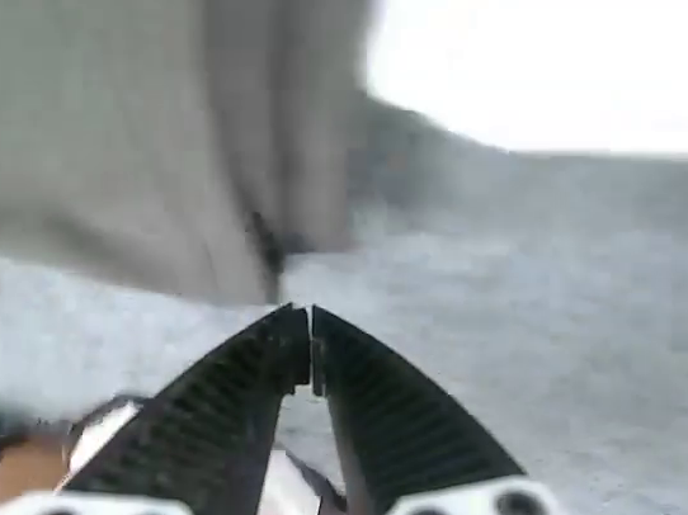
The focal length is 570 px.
the spot at pixel (669, 283) vs the spot at pixel (554, 463) nearer camera = spot at pixel (669, 283)
the spot at pixel (425, 298) vs the spot at pixel (433, 439) depth delta (cm) = 5.8
Euclidean distance the spot at pixel (194, 32) to the spot at pixel (554, 463) (cm) = 17.6
the spot at pixel (194, 32) depth value (cm) = 10.8
the spot at pixel (496, 504) depth (cm) = 7.8
measured distance the spot at pixel (496, 504) to the spot at pixel (433, 439) (cm) = 1.7
